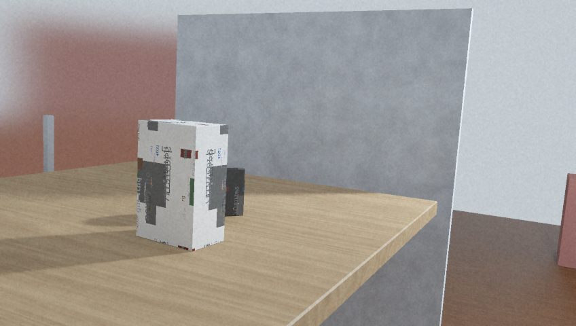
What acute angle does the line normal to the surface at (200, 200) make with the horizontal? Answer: 0°.
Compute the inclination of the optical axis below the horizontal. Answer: 8°.
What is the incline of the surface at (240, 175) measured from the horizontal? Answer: 90°.
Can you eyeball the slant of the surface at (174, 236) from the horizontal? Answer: 90°.
